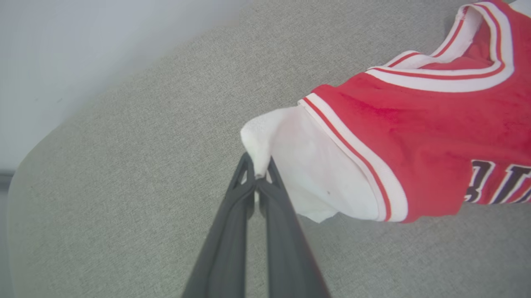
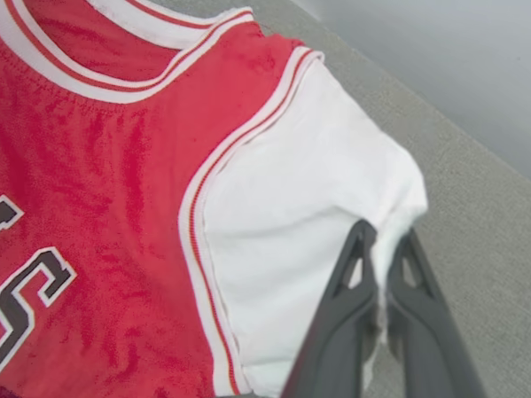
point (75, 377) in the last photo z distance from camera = 23.1 cm
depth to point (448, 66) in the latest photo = 51.4 cm
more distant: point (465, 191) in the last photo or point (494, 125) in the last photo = point (494, 125) in the last photo
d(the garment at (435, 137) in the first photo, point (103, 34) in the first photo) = 52.8 cm
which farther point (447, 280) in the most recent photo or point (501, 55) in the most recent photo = point (501, 55) in the most recent photo
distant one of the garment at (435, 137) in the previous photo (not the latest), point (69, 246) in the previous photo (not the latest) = point (69, 246) in the previous photo (not the latest)
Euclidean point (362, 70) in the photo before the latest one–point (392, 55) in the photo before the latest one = 3.8 cm
